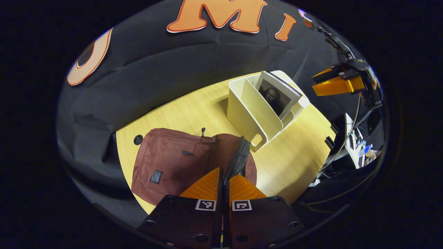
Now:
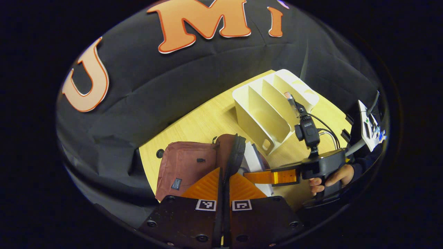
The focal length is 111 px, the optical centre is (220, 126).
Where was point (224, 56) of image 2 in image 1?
[226, 48]
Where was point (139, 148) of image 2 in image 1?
[117, 132]
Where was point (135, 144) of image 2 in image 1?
[112, 127]
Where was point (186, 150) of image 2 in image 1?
[169, 138]
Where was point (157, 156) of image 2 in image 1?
[135, 142]
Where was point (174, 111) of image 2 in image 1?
[161, 95]
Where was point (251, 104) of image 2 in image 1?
[245, 98]
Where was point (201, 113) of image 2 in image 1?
[188, 102]
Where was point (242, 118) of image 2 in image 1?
[233, 111]
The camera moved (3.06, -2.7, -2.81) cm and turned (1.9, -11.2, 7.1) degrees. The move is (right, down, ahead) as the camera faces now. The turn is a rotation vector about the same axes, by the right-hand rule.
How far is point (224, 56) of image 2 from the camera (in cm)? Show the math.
Match in image 1: (226, 48)
Lens distortion: too large to triangulate
Depth ≈ 37.8 cm
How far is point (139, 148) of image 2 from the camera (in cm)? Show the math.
Match in image 1: (117, 132)
Lens distortion: too large to triangulate
Depth ≈ 52.8 cm
